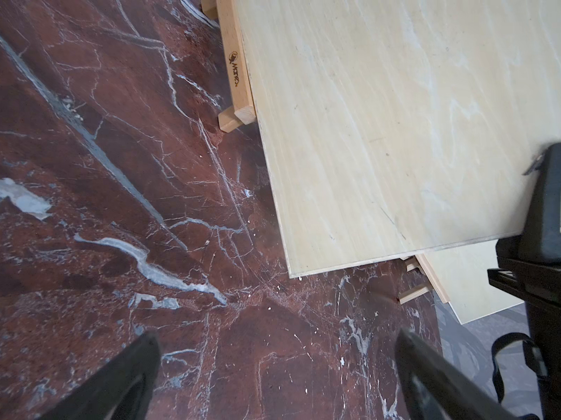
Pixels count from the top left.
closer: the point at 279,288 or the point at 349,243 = point at 349,243
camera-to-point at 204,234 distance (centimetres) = 22.2
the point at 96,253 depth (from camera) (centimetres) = 15.9
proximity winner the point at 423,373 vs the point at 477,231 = point at 423,373
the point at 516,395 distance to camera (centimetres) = 59.3
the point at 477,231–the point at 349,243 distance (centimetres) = 9.0
